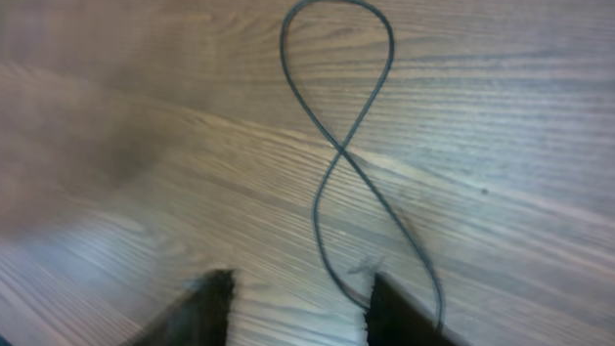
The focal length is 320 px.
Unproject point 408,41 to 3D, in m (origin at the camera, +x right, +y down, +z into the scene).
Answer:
(0.097, -0.127, 0.304)

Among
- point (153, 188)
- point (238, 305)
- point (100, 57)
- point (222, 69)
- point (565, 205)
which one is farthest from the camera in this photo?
point (100, 57)

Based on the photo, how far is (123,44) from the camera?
1.464 ft

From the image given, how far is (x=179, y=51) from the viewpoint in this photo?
1.336ft

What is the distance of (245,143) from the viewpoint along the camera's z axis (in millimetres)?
362

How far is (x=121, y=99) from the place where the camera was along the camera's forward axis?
0.44 metres

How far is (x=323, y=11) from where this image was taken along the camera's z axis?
33.8 cm

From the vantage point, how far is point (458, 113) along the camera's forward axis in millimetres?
284

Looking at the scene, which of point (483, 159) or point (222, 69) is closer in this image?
point (483, 159)

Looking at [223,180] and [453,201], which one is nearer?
[453,201]

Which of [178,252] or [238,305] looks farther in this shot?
[178,252]

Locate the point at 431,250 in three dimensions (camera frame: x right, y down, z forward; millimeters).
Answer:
(111, 70, 285)

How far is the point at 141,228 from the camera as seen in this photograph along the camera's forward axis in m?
0.41

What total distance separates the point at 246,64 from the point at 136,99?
0.578 ft

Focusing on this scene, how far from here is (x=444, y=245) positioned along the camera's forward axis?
0.28 meters

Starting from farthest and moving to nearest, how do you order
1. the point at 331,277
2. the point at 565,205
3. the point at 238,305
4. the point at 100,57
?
1. the point at 100,57
2. the point at 238,305
3. the point at 331,277
4. the point at 565,205

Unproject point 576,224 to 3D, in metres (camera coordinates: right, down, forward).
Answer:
(0.211, 0.040, 0.249)

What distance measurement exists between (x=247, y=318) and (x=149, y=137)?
261 millimetres

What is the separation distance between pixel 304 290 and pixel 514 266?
0.624 feet

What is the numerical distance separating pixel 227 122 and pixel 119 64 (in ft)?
0.69

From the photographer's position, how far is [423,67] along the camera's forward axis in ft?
0.97

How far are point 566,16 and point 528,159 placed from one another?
0.12 meters

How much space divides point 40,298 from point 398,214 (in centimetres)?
54.2
